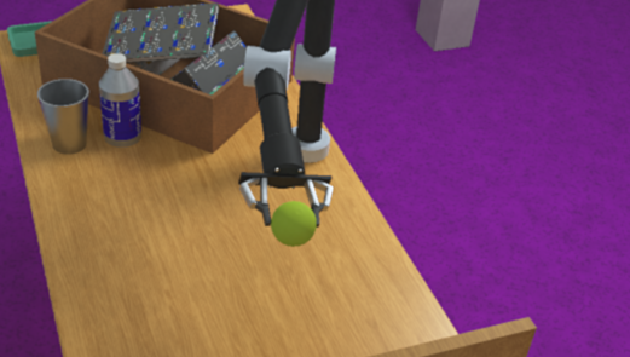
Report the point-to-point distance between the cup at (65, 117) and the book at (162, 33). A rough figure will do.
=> 0.3 m.
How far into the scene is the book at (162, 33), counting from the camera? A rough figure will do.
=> 1.8 m.
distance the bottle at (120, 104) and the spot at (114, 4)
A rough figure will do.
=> 0.4 m.
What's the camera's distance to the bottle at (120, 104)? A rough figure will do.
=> 1.6 m.
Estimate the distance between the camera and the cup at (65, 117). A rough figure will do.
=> 1.6 m.
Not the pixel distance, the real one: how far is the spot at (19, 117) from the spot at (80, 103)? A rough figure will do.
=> 0.2 m.
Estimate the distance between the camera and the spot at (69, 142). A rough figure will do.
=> 1.6 m.
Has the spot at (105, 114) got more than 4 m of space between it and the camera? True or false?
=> False.
